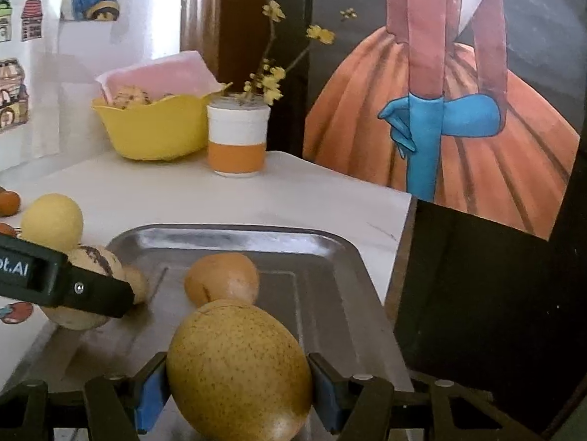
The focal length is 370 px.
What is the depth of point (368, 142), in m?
0.721
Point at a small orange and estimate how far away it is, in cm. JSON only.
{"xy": [6, 202], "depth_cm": 36.9}
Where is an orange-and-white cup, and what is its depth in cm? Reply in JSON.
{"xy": [239, 126], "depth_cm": 45.2}
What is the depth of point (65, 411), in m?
0.083
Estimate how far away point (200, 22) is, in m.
0.535
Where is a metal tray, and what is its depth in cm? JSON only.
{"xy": [316, 285], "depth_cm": 27.5}
